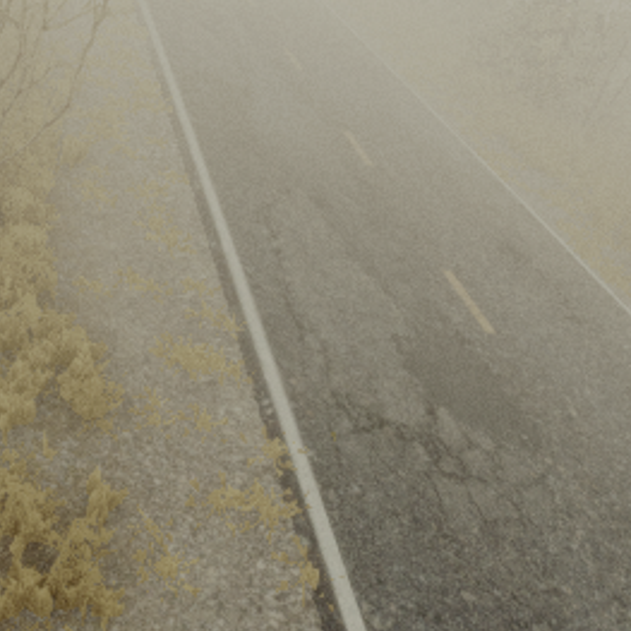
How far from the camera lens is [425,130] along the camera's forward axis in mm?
18173

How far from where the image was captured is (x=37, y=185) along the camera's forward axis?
10129 mm

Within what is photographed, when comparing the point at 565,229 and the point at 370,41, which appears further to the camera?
the point at 370,41

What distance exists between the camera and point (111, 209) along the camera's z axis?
35.9 ft

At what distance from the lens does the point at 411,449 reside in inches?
349

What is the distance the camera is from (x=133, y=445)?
7.67m

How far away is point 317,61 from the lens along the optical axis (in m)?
19.7

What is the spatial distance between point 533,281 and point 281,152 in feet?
16.2

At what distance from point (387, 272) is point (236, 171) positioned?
10.6ft

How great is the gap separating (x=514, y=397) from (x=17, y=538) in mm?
6507

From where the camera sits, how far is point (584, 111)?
23681 mm

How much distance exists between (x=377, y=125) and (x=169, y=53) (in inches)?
197

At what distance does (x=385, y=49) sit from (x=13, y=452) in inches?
798

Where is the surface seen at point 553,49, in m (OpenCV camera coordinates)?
(6.56, -7.61, 22.15)

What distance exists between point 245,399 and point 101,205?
413cm

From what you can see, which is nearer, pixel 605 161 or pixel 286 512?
pixel 286 512

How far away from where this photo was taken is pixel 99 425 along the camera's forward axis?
7.65 m

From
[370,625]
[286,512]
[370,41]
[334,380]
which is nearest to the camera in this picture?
[370,625]

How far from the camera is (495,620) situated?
24.5 feet

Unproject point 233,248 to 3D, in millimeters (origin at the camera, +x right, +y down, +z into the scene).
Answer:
(-1226, -1009, 11026)

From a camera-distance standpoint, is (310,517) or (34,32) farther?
(34,32)

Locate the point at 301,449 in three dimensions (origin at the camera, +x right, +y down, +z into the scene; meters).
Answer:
(-0.20, 1.36, 8.22)

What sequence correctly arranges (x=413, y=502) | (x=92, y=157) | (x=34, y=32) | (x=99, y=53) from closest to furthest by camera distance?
(x=413, y=502), (x=92, y=157), (x=34, y=32), (x=99, y=53)
